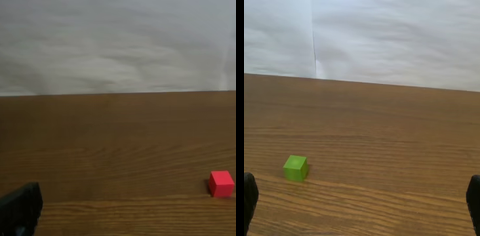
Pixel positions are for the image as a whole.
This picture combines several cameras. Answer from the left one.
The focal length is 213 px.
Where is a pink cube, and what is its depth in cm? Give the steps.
Pixel: (221, 184)
Endpoints: (208, 184), (234, 184)
Span in the image = 234 - 208 = 26 px
Real span: about 3.7 cm
Distance = focal length * real span / span in the image = 213 * 3.7 / 26 = 30.3 cm
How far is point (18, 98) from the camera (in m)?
0.62
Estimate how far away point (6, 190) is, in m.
0.33
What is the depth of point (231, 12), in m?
0.55
